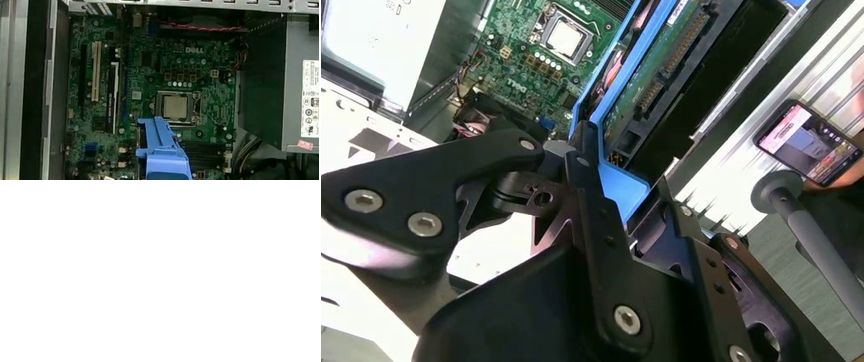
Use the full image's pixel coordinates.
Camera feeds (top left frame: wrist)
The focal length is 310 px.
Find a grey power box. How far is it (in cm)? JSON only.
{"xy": [314, 90], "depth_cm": 30.9}
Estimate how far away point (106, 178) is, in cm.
38.1
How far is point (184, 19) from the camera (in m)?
0.314
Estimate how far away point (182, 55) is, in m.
0.451
